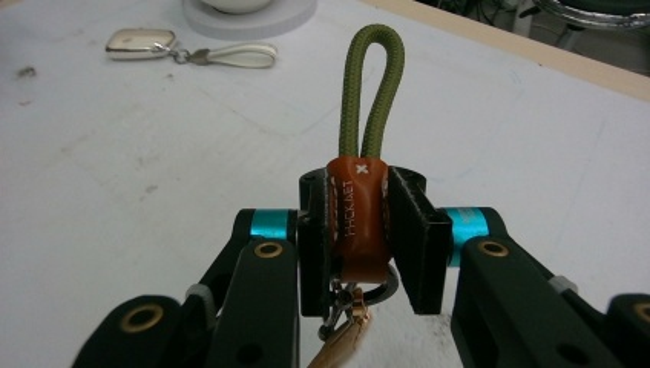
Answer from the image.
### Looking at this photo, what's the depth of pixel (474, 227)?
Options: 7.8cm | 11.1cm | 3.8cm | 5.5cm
7.8cm

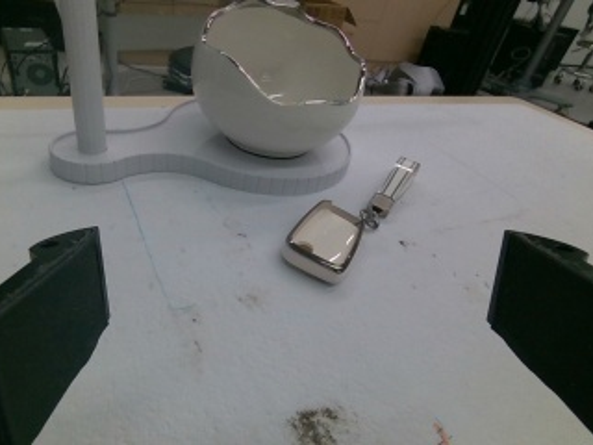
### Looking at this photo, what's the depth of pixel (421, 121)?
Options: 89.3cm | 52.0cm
52.0cm

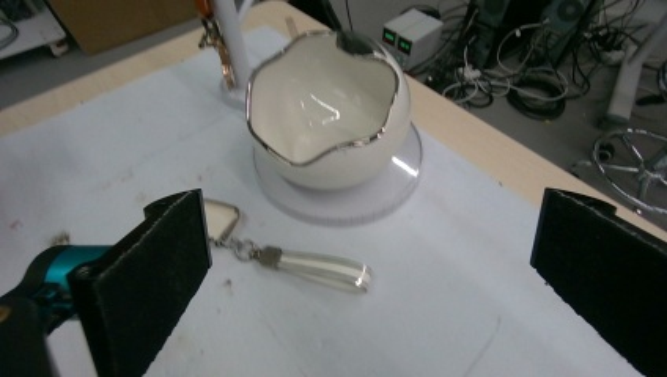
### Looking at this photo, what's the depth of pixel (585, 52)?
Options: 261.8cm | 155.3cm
155.3cm

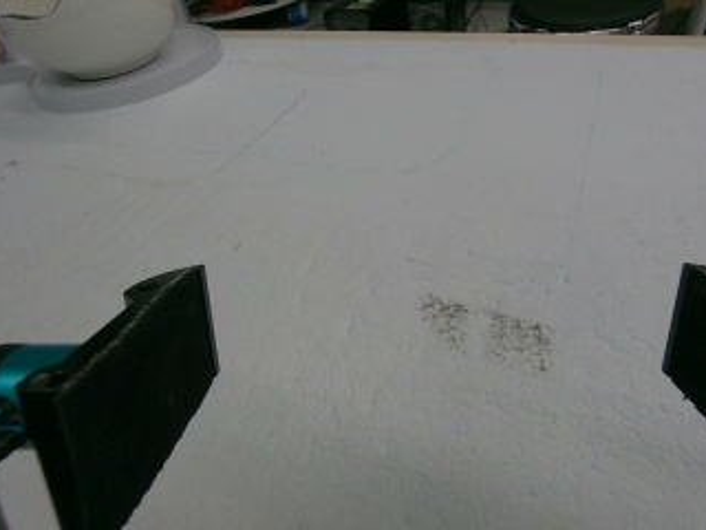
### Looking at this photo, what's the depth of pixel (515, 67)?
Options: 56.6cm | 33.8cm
33.8cm

